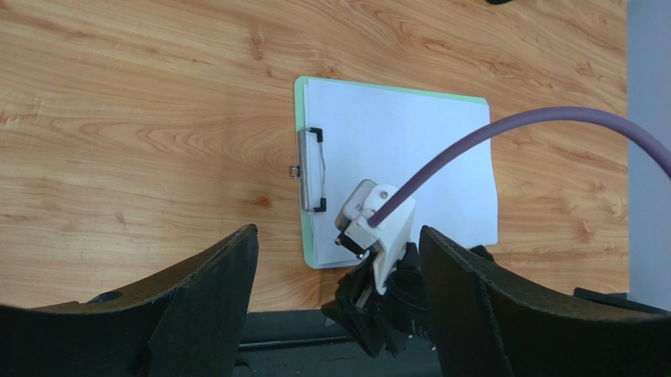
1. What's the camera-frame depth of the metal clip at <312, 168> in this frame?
38.9 centimetres
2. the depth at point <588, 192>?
63.6 centimetres
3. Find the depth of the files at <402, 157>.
44.6 centimetres
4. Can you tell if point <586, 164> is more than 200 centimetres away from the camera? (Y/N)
N
